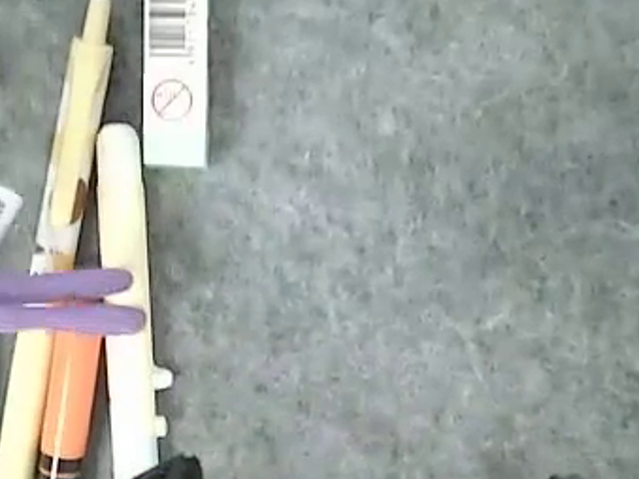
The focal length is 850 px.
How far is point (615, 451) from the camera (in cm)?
23.6
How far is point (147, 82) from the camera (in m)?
0.213
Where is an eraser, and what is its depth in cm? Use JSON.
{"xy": [176, 34], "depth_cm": 21.2}
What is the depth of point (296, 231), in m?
0.231
